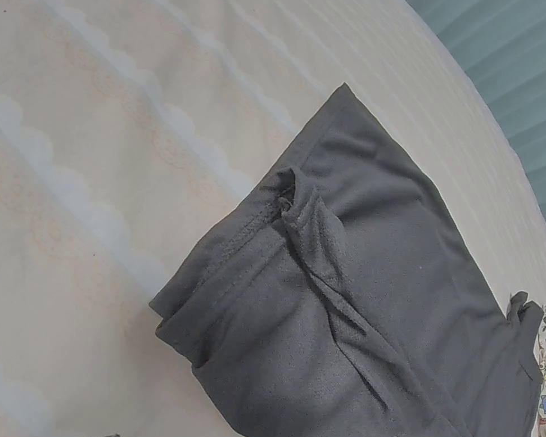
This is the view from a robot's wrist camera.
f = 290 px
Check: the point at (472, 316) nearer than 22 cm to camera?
No.
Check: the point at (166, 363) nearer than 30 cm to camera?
Yes.
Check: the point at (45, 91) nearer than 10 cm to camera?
No.
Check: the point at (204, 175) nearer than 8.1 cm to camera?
No.
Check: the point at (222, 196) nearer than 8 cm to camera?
No.
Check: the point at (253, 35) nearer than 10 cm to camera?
No.
